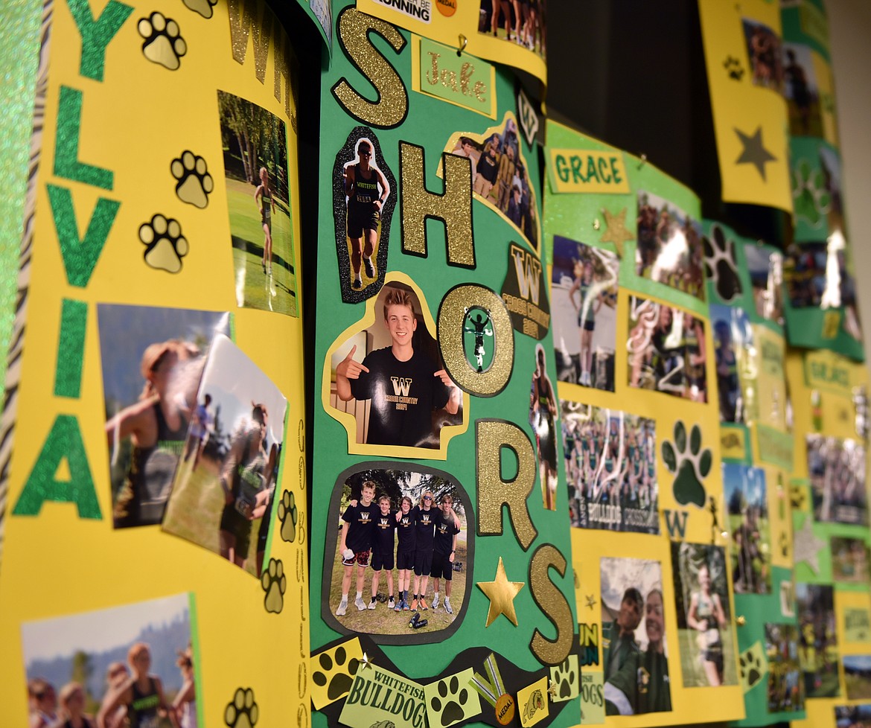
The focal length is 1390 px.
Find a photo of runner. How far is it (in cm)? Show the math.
Position in the image: (231, 461)
Endpoints: (220, 555), (245, 353)
Span in pixels = √((245 − 220)² + (555 − 353)²) = 204 px
Physical span ≈ 12.8 cm
Distance from the camera = focal length × physical span / span in pixels = 1390 × 12.8 / 204 = 87.2 cm
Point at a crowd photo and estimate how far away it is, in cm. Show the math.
Position in the image: (398, 552)
Endpoints: (391, 634), (405, 470)
Span in pixels = √((405 − 391)² + (634 − 470)²) = 165 px
Physical span ≈ 12.1 cm
Distance from the camera = focal length × physical span / span in pixels = 1390 × 12.1 / 165 = 101.9 cm
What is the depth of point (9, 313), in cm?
78.4
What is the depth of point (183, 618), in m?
0.823
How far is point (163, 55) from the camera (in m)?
0.872
